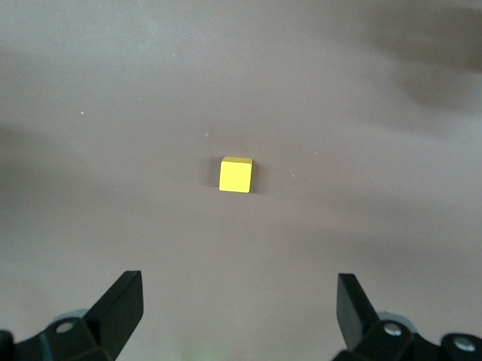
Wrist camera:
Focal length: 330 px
What's the distance from the claw tips to the block? Tell me briefly. Answer: Something like 38.3 cm.
